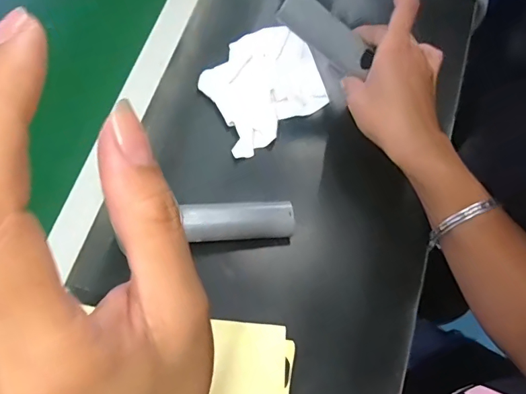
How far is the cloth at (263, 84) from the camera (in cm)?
46.6
